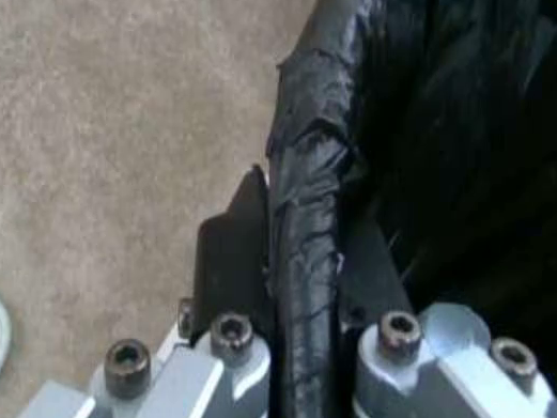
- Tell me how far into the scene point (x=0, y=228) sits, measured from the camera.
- Approximately 0.464 metres.
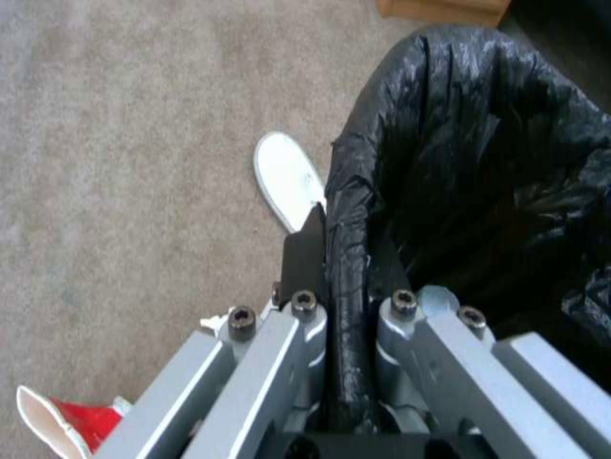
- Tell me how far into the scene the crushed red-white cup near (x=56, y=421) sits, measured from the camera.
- Approximately 0.286 metres.
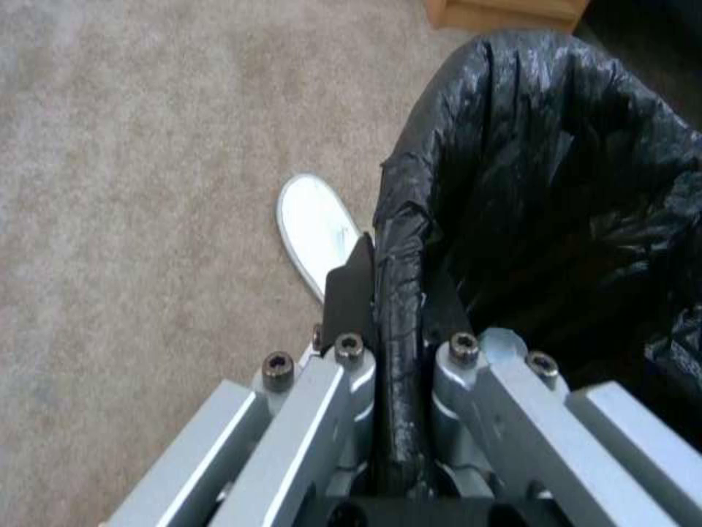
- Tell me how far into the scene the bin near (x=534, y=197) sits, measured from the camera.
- Approximately 0.159 metres.
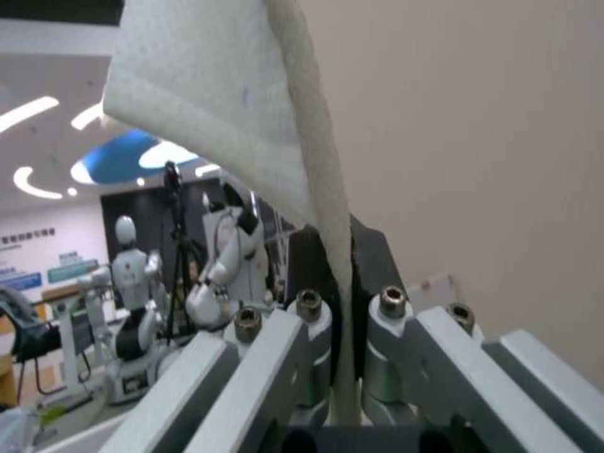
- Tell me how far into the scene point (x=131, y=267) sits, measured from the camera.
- Approximately 2.891 metres.
